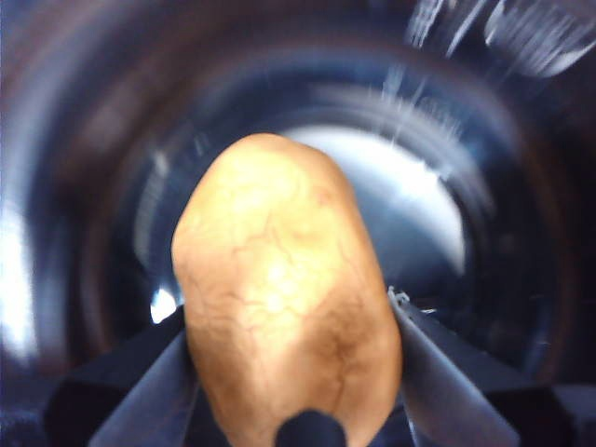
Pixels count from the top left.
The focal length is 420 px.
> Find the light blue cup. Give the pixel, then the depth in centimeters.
I can't spot any light blue cup.
> The spot at pixel <236, 184> is how far from the camera?
9.7 cm
> Find the depth of the orange-brown oval potato located at <284, 298>.
8.6 cm
> How far does the camera sit from the spot at pixel <116, 398>?
7.8 cm
